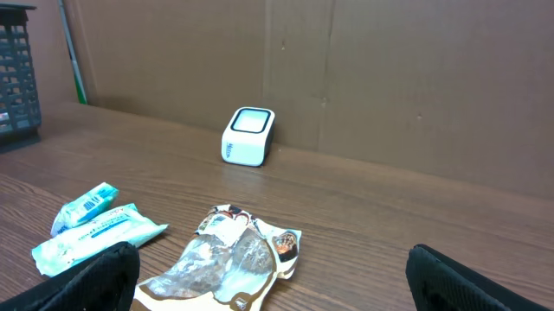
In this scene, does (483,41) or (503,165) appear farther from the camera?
(503,165)

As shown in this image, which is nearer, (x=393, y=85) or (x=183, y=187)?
(x=183, y=187)

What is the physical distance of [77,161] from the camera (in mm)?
553

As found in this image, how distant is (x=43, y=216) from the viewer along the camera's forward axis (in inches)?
15.64

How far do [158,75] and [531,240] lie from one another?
0.864 meters

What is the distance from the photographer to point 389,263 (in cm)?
34.5

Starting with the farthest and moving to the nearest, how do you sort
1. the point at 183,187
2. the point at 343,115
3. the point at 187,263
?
the point at 343,115
the point at 183,187
the point at 187,263

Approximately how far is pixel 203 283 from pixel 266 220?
149 millimetres

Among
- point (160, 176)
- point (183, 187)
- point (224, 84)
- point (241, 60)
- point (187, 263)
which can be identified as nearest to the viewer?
point (187, 263)

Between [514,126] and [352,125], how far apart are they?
0.909ft

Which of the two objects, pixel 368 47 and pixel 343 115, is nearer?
pixel 368 47

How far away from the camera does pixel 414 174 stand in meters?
0.566

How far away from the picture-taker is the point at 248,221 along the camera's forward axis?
0.352 meters

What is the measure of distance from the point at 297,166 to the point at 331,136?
0.377ft

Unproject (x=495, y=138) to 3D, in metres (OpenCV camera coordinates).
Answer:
(0.399, -0.028, 0.502)

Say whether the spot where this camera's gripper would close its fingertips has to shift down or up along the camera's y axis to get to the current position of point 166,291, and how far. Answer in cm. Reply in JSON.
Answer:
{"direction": "down", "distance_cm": 9.3}

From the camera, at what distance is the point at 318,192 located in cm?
49.1

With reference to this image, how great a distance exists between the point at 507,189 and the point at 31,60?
3.181 feet

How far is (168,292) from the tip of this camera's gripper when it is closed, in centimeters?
21.4

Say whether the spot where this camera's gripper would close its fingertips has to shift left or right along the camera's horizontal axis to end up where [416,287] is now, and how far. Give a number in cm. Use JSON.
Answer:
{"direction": "right", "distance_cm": 4.6}

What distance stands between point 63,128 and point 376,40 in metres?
0.776

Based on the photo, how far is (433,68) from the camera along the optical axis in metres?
0.503

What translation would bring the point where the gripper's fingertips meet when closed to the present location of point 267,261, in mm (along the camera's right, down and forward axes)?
(-8, 85, 218)

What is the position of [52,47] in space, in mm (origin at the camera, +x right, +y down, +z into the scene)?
(-695, -334, 870)

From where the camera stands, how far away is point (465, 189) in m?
0.519

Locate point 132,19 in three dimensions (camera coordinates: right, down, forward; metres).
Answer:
(-0.384, -0.366, 0.754)

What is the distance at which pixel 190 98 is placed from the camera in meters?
0.764
